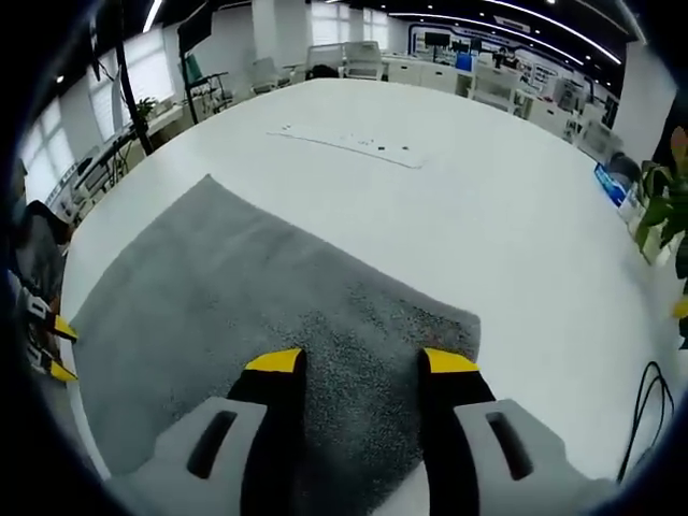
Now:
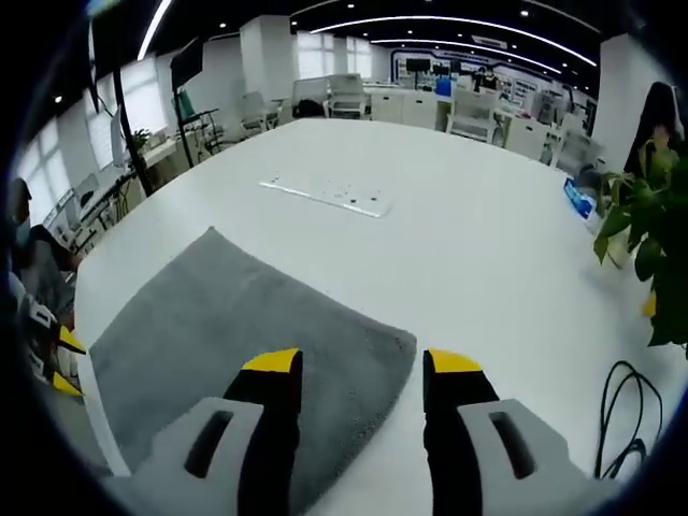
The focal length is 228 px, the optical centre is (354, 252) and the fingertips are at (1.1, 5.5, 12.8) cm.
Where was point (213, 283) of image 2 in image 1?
[203, 238]
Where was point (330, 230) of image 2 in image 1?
[354, 178]
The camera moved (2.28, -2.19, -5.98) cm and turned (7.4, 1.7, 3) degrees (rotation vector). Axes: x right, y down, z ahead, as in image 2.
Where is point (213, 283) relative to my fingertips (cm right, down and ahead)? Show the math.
In image 1: (203, 238)
Lens distortion: too large to triangulate
Estimated depth ≈ 26.4 cm
Right of the camera ≈ -19.1 cm
Down from the camera ≈ 4.2 cm
From the fingertips = (right, down, depth) - fingertips = (-19.1, 4.2, 26.4) - (1.1, 5.5, 12.8) = (-20.2, -1.3, 13.6) cm
Would closing now pinch that exact spot? no
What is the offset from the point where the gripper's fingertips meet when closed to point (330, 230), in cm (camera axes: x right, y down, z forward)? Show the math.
In image 1: (354, 178)
Lens distortion: too large to triangulate
Estimated depth ≈ 33.0 cm
Right of the camera = (x - centre x) × depth / focal length = (330 - 354) × 33.0 / 228 = -3.5 cm
Down from the camera = (y - centre y) × depth / focal length = (230 - 252) × 33.0 / 228 = -3.2 cm
From the fingertips = (right, down, depth) - fingertips = (-3.5, -3.2, 33.0) - (1.1, 5.5, 12.8) = (-4.6, -8.7, 20.2) cm
Would closing now pinch that exact spot? no
